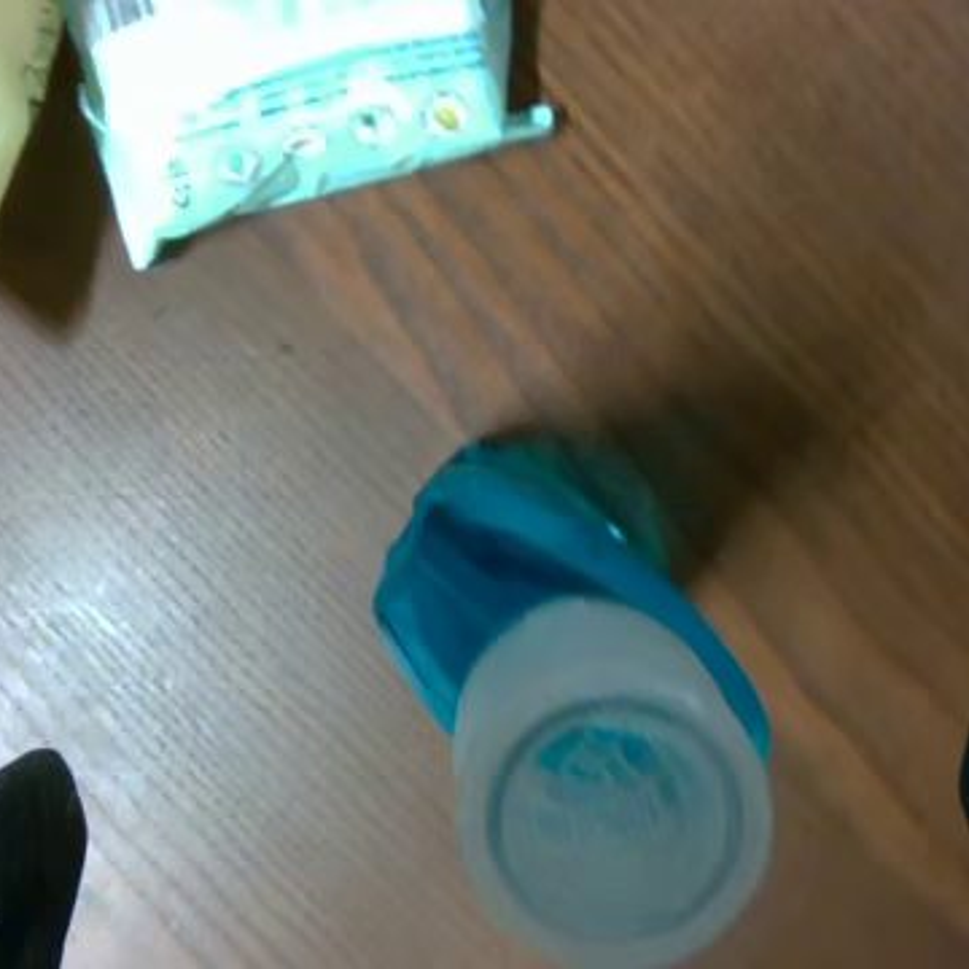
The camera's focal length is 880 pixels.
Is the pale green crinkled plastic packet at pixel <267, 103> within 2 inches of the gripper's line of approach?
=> no
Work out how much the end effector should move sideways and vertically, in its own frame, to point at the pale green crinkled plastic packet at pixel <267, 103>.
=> left by 5.8 centimetres, then up by 6.6 centimetres
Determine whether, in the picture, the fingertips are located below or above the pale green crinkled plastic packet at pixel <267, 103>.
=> below
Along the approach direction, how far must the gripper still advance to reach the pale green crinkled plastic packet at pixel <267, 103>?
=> 16.9 centimetres
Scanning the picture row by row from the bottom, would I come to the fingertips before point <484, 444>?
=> yes
